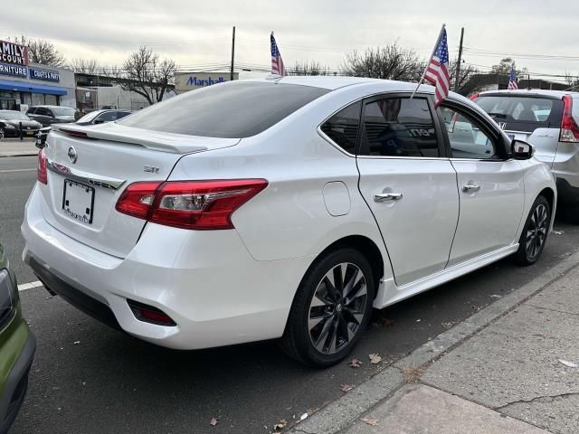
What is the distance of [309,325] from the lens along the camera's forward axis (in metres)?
2.84

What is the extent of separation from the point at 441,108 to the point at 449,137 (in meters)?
0.23

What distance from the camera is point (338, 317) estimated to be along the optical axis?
9.98ft

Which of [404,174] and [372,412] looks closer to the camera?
[372,412]

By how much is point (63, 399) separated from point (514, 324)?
2958 millimetres

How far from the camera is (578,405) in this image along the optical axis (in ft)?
8.73

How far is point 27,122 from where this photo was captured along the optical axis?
80.6 ft

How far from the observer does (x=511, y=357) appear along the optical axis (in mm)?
3180

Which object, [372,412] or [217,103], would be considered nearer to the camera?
[372,412]

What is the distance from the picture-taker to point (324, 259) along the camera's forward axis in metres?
2.79

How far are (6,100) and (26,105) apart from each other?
113 inches

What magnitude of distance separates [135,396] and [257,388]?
66 centimetres

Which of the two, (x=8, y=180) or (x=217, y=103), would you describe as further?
(x=8, y=180)

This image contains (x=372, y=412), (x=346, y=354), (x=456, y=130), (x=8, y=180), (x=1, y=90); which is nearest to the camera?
(x=372, y=412)

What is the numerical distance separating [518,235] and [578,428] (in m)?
2.54

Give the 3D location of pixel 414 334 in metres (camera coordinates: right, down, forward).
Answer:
(0.89, 0.83, 3.64)

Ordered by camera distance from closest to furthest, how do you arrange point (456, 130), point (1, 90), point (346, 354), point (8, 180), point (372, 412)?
point (372, 412), point (346, 354), point (456, 130), point (8, 180), point (1, 90)

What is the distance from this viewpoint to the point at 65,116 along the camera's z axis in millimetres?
27984

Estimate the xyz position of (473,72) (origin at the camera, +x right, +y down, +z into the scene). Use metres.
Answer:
(19.10, -14.97, 53.31)

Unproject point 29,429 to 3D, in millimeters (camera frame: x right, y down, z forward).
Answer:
(-1258, 1030, 2484)

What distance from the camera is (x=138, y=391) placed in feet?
9.27

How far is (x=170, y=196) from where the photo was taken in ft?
7.53

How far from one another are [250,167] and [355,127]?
2.96 feet
